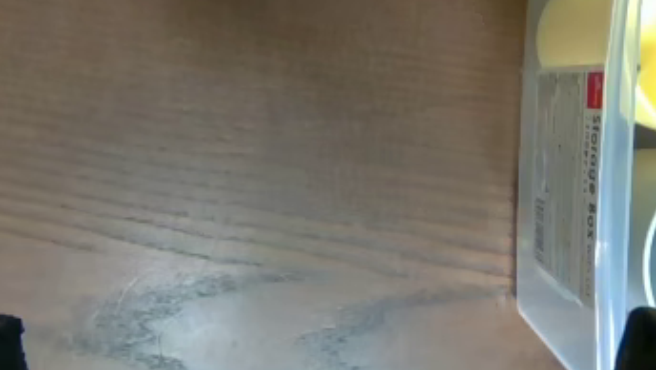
Query: is the container at (563, 184) nearer to camera compared to pixel (471, 357)
Result: yes
Query: Is pixel (77, 10) nearer to the point the photo was taken from than pixel (397, 323)?
Result: yes
Query: Give me the depth of pixel (168, 33). In inches, please. No need to be exact. Write numbers in words.
Result: ten inches
Query: What's the camera depth reading for pixel (35, 266) in inches? No need to be exact. Write numbers in words.
Result: ten inches
Query: Let me know whether pixel (542, 266) is farther from the camera than 20 inches.
Result: no
Query: How far are the container at (563, 184) and pixel (369, 239) from each other in inches? No need to be exact. Write numbers in words.
Result: four inches
